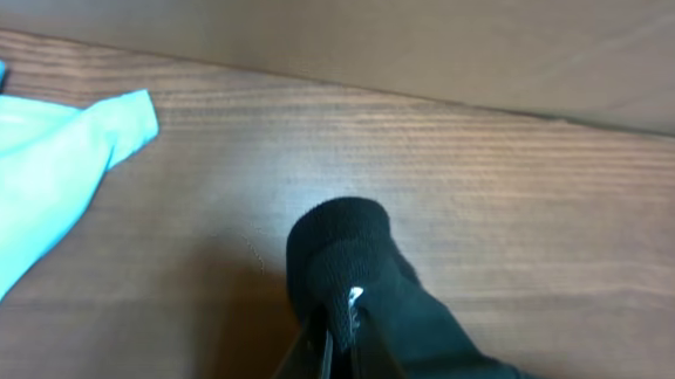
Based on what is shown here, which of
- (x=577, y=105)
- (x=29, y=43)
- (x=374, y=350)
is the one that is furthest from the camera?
(x=577, y=105)

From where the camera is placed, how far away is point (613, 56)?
0.238m

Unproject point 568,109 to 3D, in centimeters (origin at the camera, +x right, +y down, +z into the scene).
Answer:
(21.2, -7.3, 34.2)

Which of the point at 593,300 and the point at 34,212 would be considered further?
the point at 593,300

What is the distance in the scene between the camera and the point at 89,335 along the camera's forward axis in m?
0.230

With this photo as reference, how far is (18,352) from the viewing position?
22.0 cm

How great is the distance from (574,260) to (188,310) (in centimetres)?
32.4

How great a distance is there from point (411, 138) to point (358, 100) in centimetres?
5.4

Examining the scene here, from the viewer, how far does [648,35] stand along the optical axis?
0.213 m

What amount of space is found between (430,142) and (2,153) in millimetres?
290

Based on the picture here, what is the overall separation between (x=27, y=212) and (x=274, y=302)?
0.515ft

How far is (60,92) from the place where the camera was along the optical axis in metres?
0.247

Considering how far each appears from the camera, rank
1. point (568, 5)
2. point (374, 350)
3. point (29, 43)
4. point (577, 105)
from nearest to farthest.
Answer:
point (374, 350)
point (568, 5)
point (29, 43)
point (577, 105)

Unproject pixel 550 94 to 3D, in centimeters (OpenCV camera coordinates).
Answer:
(17.5, -7.8, 30.7)

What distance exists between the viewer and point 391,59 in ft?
0.831

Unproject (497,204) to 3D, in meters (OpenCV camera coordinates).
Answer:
(0.138, 0.013, 0.325)

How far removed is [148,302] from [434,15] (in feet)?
0.789

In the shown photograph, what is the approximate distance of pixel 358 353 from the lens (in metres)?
0.067

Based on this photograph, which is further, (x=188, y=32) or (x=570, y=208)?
(x=570, y=208)

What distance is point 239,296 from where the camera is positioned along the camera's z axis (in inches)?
10.11

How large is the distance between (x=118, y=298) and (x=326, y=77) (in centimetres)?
20.6

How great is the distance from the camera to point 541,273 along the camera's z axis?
0.326 metres

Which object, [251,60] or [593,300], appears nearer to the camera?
[251,60]
